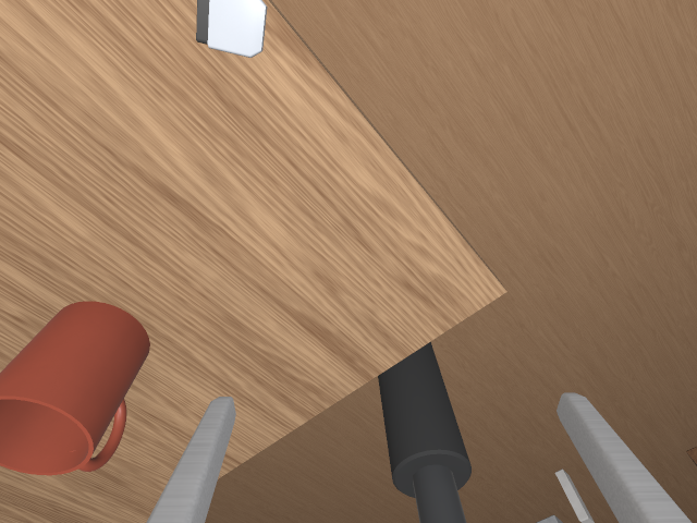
Can you tell how far the mug located at (71, 382) is from the camera?
A. 14 centimeters B. 53 centimeters C. 8 centimeters D. 28 centimeters
Answer: D. 28 centimeters
Determine whether the plug located at (232, 25) is positioned at a distance of less than 14 centimeters from the camera.
A. No B. Yes
Answer: A. No
Of the surface at (366, 489) and the surface at (159, 363), which has the smaller depth?
A. the surface at (159, 363) B. the surface at (366, 489)
Answer: A. the surface at (159, 363)
How far into the scene is the surface at (672, 397), counting from the camera?
A. 80 centimeters B. 41 centimeters C. 154 centimeters D. 296 centimeters
Answer: C. 154 centimeters
